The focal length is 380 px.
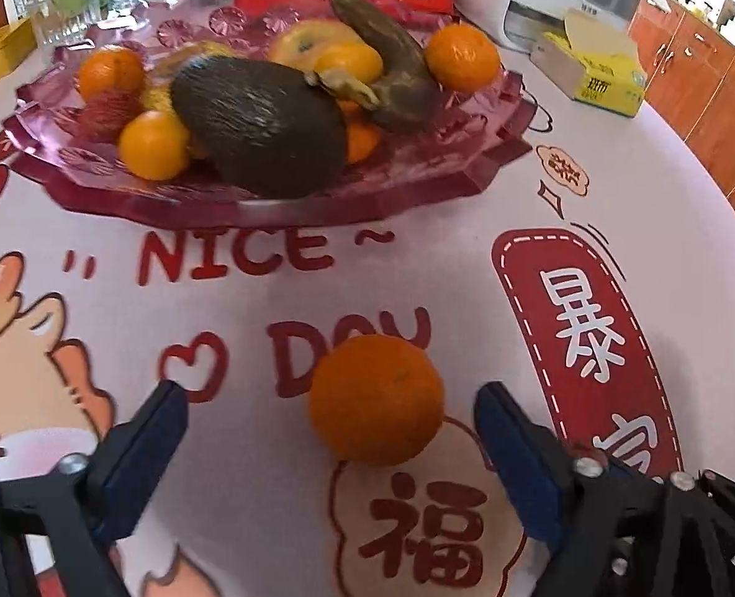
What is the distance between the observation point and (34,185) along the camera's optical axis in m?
0.165

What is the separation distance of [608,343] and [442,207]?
12.4cm

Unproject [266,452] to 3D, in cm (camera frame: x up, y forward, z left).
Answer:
(-5.6, 12.8, 3.6)

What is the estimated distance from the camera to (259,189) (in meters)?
0.143

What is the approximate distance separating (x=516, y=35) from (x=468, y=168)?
42.3cm

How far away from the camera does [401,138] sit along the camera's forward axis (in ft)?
0.600

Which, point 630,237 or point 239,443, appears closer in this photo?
point 239,443

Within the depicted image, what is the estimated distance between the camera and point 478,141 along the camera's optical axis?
0.155 metres

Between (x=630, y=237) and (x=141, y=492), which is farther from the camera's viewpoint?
(x=630, y=237)

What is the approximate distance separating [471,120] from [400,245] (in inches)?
2.97

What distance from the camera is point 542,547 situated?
4.89 inches

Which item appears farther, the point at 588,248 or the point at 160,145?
the point at 588,248

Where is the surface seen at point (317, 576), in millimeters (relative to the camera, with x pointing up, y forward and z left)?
(-98, 108, 14)

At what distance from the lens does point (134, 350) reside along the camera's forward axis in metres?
0.135

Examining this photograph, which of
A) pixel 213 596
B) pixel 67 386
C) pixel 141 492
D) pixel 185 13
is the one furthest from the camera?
pixel 185 13

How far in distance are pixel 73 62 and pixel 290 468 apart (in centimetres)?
24.6

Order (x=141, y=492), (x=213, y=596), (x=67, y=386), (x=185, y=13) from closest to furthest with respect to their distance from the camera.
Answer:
(x=141, y=492) → (x=213, y=596) → (x=67, y=386) → (x=185, y=13)

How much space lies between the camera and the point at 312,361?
5.88 inches

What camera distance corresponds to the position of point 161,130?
0.437 ft

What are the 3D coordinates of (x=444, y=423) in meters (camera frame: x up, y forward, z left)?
(-0.050, 0.146, -0.032)

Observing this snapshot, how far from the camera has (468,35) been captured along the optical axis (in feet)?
0.526

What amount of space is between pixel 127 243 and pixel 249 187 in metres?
0.074

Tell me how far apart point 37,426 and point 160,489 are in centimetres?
6.2
